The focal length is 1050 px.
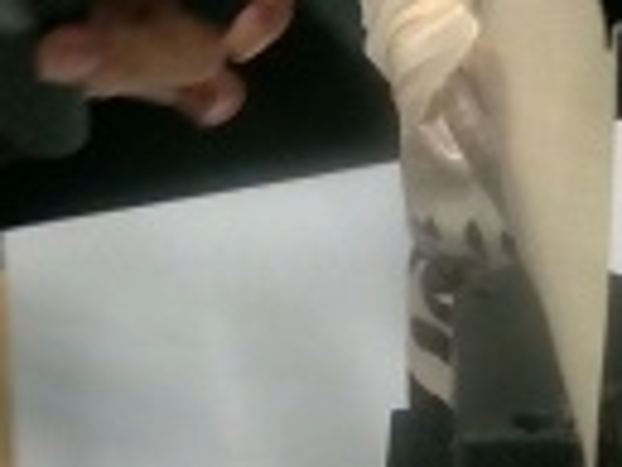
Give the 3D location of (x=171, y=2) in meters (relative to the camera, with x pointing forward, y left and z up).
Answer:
(0.291, 0.036, 0.061)

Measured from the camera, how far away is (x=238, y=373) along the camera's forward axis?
0.49m

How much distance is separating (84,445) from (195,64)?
8.80 inches

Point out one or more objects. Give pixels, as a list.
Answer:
- pouch (499, 122)

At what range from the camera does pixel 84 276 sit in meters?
0.57

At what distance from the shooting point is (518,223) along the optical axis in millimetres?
104

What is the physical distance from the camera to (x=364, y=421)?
0.45m

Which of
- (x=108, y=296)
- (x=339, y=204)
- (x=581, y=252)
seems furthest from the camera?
(x=339, y=204)

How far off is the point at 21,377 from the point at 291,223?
16.9cm

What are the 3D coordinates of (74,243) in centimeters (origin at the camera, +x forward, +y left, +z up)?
(59.9, 12.8, -0.6)

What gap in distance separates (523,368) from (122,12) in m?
0.22

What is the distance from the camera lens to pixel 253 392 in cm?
47.6

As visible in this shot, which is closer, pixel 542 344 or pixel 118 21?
pixel 542 344

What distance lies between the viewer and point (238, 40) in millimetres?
298

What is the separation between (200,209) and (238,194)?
25mm

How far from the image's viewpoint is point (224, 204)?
617mm

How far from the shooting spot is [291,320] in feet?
1.70
